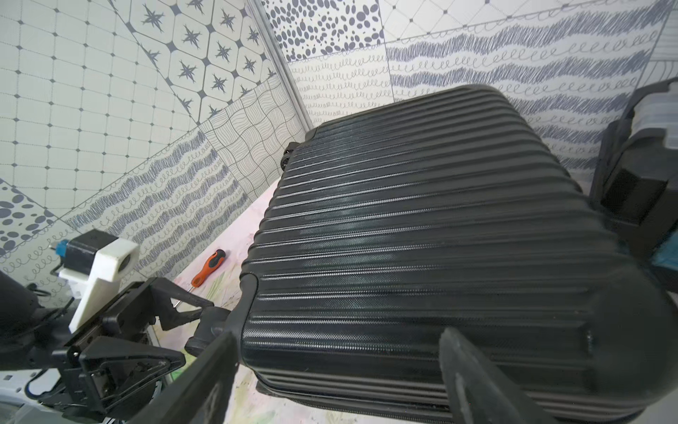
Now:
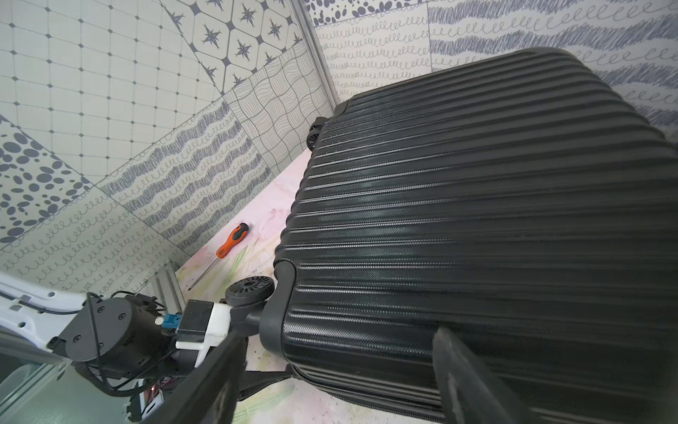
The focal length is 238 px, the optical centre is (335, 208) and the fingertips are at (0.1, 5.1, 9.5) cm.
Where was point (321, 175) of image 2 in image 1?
[289, 194]
